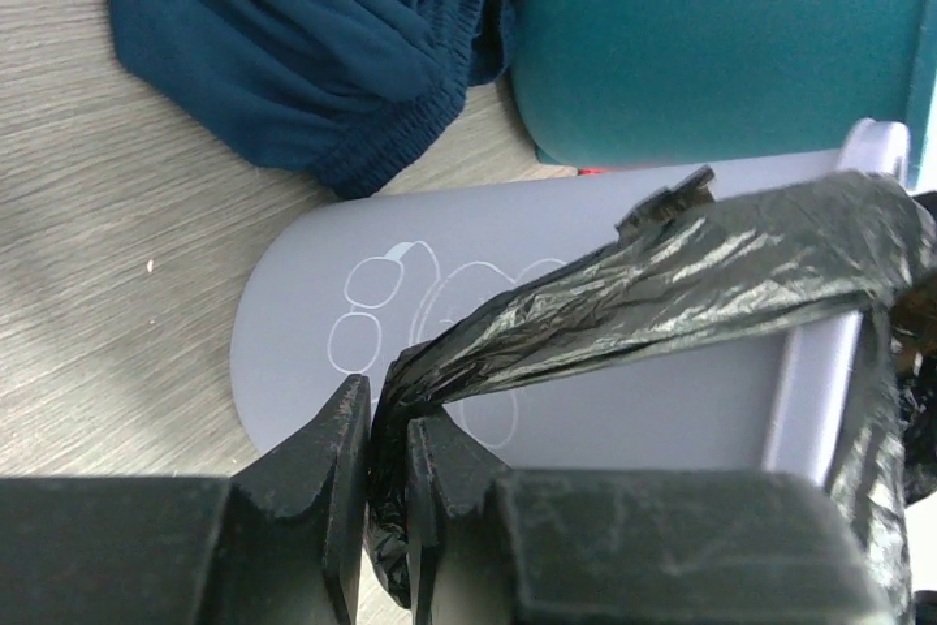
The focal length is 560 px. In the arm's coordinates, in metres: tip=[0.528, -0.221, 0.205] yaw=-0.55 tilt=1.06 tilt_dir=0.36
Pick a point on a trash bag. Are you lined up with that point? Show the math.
Trash bag: pixel (747, 266)
Where the gripper would land if lowered vertically: (115, 324)
Offset right in the picture ≈ 0.043 m
Offset up in the picture ≈ 0.031 m
Picture right, in the arm's axes = (cos(yaw), sin(yaw)) = (cos(-0.55), sin(-0.55)) = (0.853, -0.523)
Picture up, in the arm's axes = (-sin(yaw), cos(yaw)) = (0.523, 0.853)
Move = offset right · picture right + offset up · picture up = 0.043 · (0.853, -0.523) + 0.031 · (0.523, 0.853) = (0.053, 0.004) m
Goal = tip + move = (0.528, -0.221) + (0.053, 0.004) = (0.581, -0.217) m
Distance to move = √(0.053² + 0.004²) = 0.053 m
Lined up (within 0.02 m)? 0.053 ≥ 0.02, so no
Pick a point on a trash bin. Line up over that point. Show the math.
Trash bin: pixel (383, 266)
Where the gripper would land if lowered vertically: (115, 324)
Offset right in the picture ≈ 0.077 m
Offset up in the picture ≈ 0.028 m
Picture right, in the arm's axes = (cos(yaw), sin(yaw)) = (cos(-0.55), sin(-0.55)) = (0.853, -0.523)
Picture up, in the arm's axes = (-sin(yaw), cos(yaw)) = (0.523, 0.853)
Move = offset right · picture right + offset up · picture up = 0.077 · (0.853, -0.523) + 0.028 · (0.523, 0.853) = (0.080, -0.016) m
Goal = tip + move = (0.528, -0.221) + (0.080, -0.016) = (0.608, -0.237) m
Distance to move = √(0.080² + (-0.016)²) = 0.082 m
Already lined up (within 0.02 m)? 0.082 ≥ 0.02, so no
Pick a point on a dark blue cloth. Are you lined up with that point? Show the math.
Dark blue cloth: pixel (325, 83)
Where the gripper would land if lowered vertically: (115, 324)
Offset right in the picture ≈ 0.093 m
Offset up in the picture ≈ 0.120 m
Picture right, in the arm's axes = (cos(yaw), sin(yaw)) = (cos(-0.55), sin(-0.55)) = (0.853, -0.523)
Picture up, in the arm's axes = (-sin(yaw), cos(yaw)) = (0.523, 0.853)
Move = offset right · picture right + offset up · picture up = 0.093 · (0.853, -0.523) + 0.120 · (0.523, 0.853) = (0.142, 0.054) m
Goal = tip + move = (0.528, -0.221) + (0.142, 0.054) = (0.670, -0.167) m
Distance to move = √(0.142² + 0.054²) = 0.152 m
Lined up (within 0.02 m)? 0.152 ≥ 0.02, so no
